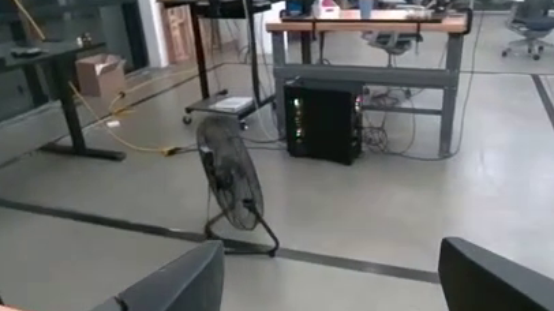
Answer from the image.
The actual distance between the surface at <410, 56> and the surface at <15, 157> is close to 3.04 m.
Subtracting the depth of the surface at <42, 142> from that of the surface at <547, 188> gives -1.13 m.
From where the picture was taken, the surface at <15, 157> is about 3.31 m away.
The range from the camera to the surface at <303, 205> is 2.40 m.
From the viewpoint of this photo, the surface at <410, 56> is 3.42 m away.
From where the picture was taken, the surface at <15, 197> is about 2.71 m away.
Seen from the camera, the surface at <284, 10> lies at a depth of 3.07 m.
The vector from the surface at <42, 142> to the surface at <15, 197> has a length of 0.92 m.
